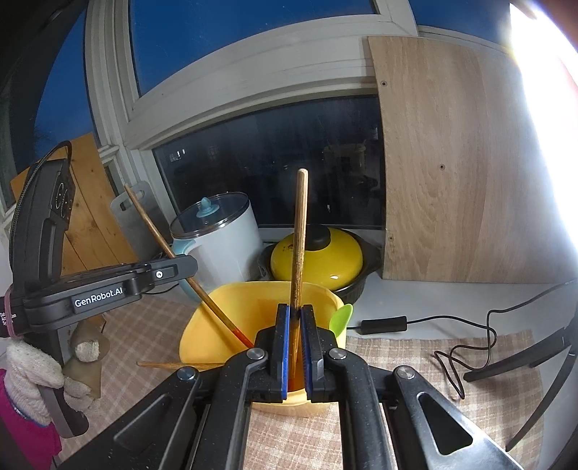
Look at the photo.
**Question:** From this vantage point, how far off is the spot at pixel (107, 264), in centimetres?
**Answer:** 43.7cm.

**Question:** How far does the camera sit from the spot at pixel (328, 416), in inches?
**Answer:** 8.5in.

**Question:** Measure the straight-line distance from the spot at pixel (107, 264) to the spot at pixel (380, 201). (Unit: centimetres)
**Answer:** 68.7cm.

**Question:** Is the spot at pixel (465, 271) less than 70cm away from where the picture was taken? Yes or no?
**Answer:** Yes.

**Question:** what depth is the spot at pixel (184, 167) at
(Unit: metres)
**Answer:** 0.535m.

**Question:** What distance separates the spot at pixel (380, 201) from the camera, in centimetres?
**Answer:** 43.8cm.

